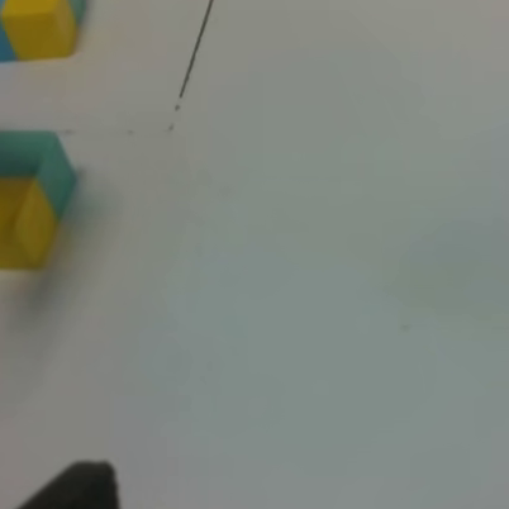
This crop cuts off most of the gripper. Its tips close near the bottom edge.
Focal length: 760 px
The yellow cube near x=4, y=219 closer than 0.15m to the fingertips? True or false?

false

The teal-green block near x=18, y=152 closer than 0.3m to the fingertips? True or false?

false

